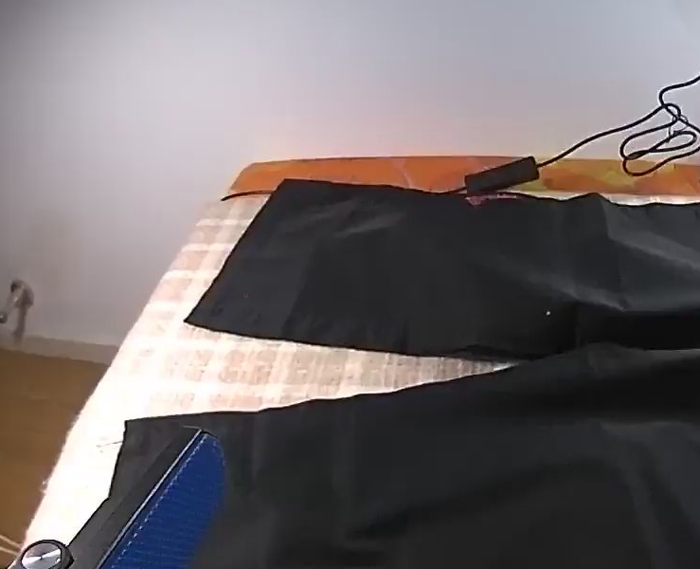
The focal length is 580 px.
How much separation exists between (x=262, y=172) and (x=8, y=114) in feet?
1.27

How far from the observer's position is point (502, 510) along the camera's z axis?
0.26 metres

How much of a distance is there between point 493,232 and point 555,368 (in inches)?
5.89

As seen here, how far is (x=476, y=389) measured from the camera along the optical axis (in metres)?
0.31

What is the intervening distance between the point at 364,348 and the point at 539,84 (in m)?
0.32

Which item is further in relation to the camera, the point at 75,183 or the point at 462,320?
the point at 75,183

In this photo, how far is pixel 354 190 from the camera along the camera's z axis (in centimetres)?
51.9

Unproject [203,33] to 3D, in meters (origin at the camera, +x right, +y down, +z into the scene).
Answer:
(-0.161, -0.251, 0.549)

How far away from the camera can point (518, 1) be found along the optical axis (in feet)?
1.54

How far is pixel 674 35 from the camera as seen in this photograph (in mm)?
447

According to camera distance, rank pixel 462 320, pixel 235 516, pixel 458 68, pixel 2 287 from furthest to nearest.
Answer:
pixel 2 287 → pixel 458 68 → pixel 462 320 → pixel 235 516

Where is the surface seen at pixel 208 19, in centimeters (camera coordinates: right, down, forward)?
(-15.4, -26.3, 53.9)

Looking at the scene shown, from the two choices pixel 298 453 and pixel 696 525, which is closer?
pixel 696 525

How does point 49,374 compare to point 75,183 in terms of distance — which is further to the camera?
point 49,374

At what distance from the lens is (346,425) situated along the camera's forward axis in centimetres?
31.1

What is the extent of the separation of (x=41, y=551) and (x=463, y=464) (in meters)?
0.23

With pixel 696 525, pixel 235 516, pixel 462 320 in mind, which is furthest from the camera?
pixel 462 320

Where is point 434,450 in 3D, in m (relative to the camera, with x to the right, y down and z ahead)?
(0.041, 0.086, 0.289)

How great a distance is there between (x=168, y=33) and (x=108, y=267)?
34.6 cm

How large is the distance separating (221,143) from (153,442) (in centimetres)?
38.7

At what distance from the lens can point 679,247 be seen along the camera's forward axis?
394 mm

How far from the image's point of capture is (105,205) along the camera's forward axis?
0.70m

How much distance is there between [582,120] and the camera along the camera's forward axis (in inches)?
20.50
